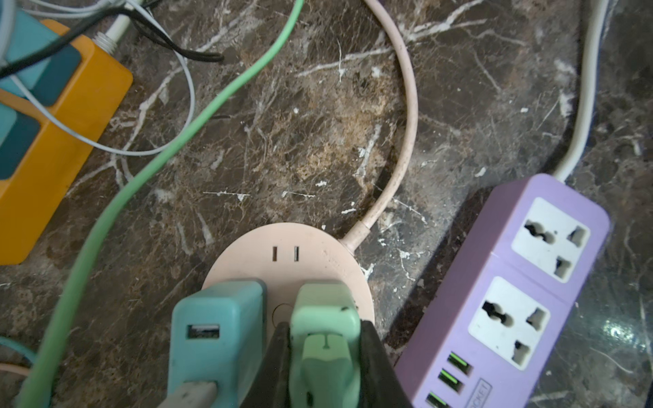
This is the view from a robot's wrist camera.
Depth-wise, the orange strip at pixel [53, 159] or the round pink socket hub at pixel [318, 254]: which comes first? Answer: The round pink socket hub
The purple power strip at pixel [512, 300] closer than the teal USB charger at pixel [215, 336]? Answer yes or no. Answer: No
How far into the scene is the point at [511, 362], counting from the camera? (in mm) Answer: About 119 mm
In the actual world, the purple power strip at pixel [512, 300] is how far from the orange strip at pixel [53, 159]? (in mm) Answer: About 299 mm
